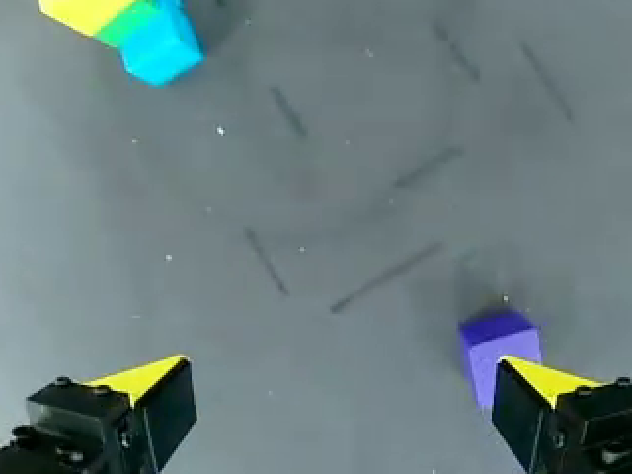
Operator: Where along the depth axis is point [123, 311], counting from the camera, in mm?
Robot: 217 mm.
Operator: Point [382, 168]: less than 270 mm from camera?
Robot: Yes.
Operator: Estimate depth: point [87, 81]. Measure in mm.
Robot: 214 mm.
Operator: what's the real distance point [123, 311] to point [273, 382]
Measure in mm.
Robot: 94 mm.
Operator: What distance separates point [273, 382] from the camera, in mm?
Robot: 202 mm.
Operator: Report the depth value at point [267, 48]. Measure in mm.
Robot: 191 mm.
